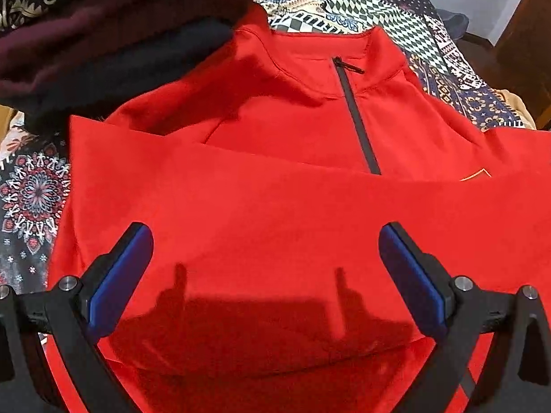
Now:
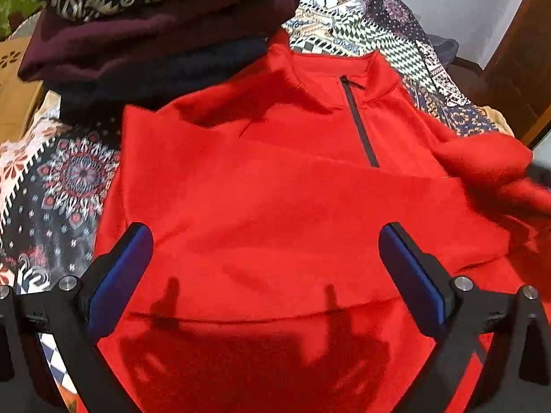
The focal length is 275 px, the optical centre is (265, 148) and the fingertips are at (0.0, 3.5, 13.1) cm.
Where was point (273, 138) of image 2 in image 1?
[247, 141]
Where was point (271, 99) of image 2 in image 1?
[244, 92]
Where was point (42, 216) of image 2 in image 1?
[3, 240]
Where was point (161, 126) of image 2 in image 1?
[109, 138]
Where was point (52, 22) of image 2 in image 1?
out of view
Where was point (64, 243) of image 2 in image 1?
[23, 270]
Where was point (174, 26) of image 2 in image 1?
[101, 20]
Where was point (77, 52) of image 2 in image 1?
[7, 65]
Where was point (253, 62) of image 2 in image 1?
[217, 49]
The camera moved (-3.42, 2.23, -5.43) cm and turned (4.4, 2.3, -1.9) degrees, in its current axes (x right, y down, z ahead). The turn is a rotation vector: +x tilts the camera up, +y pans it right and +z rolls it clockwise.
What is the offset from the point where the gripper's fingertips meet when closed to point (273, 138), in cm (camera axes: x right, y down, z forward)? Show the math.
Same point in image 1: (247, 141)
Lens distortion: small
Without the rotation = (247, 141) rotated by (-4.4, -2.3, 1.9) degrees = (236, 161)
Shift in x = 236 - 273 = -37 px
Pixels from centre = 236 - 265 = -29 px
Depth = (focal length × move right - pixels from centre × move ahead) / shift = (275 × (-3.42) - (-29) × (-5.43)) / (-37) = (-940.5 - 157.47) / (-37) = -1097.97 / (-37) = 29.7 cm
Right of the camera = (x - centre x) × depth / focal length = (273 - 265) × 29.7 / 275 = 0.9 cm
Down from the camera = (y - centre y) × depth / focal length = (138 - 148) × 29.7 / 275 = -1.1 cm
Offset = (right, down, depth) - fingertips = (0.9, -1.1, 29.7) - (0.0, 3.5, 13.1) = (0.9, -4.6, 16.6) cm
Between the fingers? no
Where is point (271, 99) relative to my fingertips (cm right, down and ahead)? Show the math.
Same point in image 1: (244, 92)
Lens distortion: small
Without the rotation = (244, 92) rotated by (-4.4, -2.3, 1.9) degrees = (235, 113)
Shift in x = 235 - 271 = -36 px
Pixels from centre = 235 - 265 = -30 px
Depth = (focal length × move right - pixels from centre × move ahead) / shift = (275 × (-3.42) - (-30) × (-5.43)) / (-36) = (-940.5 - 162.9) / (-36) = -1103.4 / (-36) = 30.7 cm
Right of the camera = (x - centre x) × depth / focal length = (271 - 265) × 30.7 / 275 = 0.7 cm
Down from the camera = (y - centre y) × depth / focal length = (99 - 148) × 30.7 / 275 = -5.5 cm
Offset = (right, down, depth) - fingertips = (0.7, -5.5, 30.7) - (0.0, 3.5, 13.1) = (0.7, -9.0, 17.6) cm
Between the fingers? no
